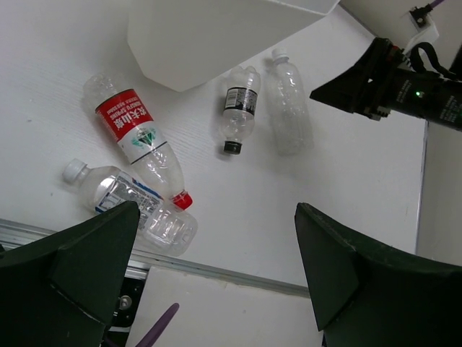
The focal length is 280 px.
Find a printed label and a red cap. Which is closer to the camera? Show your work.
Printed label: at (125, 116), depth ≈ 38.9 cm
Red cap: at (182, 200), depth ≈ 44.0 cm
Comparison: 38.9 < 44.0
Closer: printed label
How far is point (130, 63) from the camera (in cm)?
45.7
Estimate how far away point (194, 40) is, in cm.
31.5
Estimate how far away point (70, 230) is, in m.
0.101
